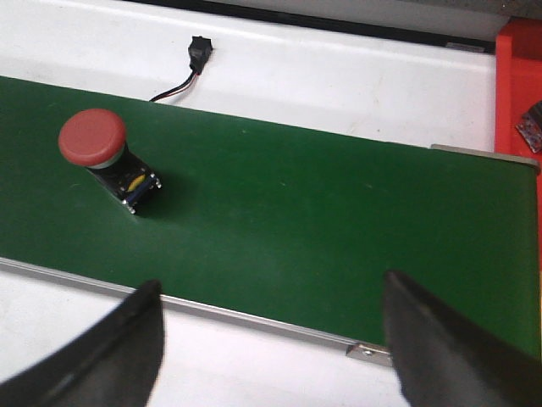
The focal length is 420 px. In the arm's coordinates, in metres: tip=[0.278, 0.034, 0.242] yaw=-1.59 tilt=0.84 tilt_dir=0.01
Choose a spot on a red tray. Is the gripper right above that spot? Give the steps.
Red tray: pixel (520, 37)
Spot straight below the gripper: (287, 376)
Offset right in the image ≈ 0.234 m
Offset up in the image ≈ 0.296 m
Image right, in the arm's axes = (cos(yaw), sin(yaw)) = (cos(-1.59), sin(-1.59)) = (-0.019, -1.000)
Image up, in the arm's axes = (-sin(yaw), cos(yaw)) = (1.000, -0.019)
Move = offset right * image right + offset up * image up = 0.234 * (-0.019, -1.000) + 0.296 * (1.000, -0.019) = (0.292, -0.240) m
Goal = tip + move = (0.278, 0.034) + (0.292, -0.240) = (0.570, -0.206) m
Distance to move = sqrt(0.292^2 + (-0.240)^2) = 0.378 m
Lined up (within 0.02 m)? 0.378 >= 0.02, so no
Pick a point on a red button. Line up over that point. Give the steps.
Red button: pixel (93, 135)
Spot straight below the gripper: (287, 376)
Offset right in the image ≈ -0.101 m
Offset up in the image ≈ 0.110 m
Image right, in the arm's axes = (cos(yaw), sin(yaw)) = (cos(-1.59), sin(-1.59)) = (-0.019, -1.000)
Image up, in the arm's axes = (-sin(yaw), cos(yaw)) = (1.000, -0.019)
Move = offset right * image right + offset up * image up = -0.101 * (-0.019, -1.000) + 0.110 * (1.000, -0.019) = (0.112, 0.099) m
Goal = tip + move = (0.278, 0.034) + (0.112, 0.099) = (0.390, 0.133) m
Distance to move = sqrt(0.112^2 + 0.099^2) = 0.149 m
Lined up before the move (within 0.02 m)? 0.149 >= 0.02, so no
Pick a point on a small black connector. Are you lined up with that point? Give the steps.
Small black connector: pixel (200, 48)
Spot straight below the gripper: (287, 376)
Offset right in the image ≈ -0.081 m
Offset up in the image ≈ 0.313 m
Image right, in the arm's axes = (cos(yaw), sin(yaw)) = (cos(-1.59), sin(-1.59)) = (-0.019, -1.000)
Image up, in the arm's axes = (-sin(yaw), cos(yaw)) = (1.000, -0.019)
Move = offset right * image right + offset up * image up = -0.081 * (-0.019, -1.000) + 0.313 * (1.000, -0.019) = (0.315, 0.075) m
Goal = tip + move = (0.278, 0.034) + (0.315, 0.075) = (0.593, 0.109) m
Distance to move = sqrt(0.315^2 + 0.075^2) = 0.324 m
Lined up (within 0.02 m)? 0.324 >= 0.02, so no
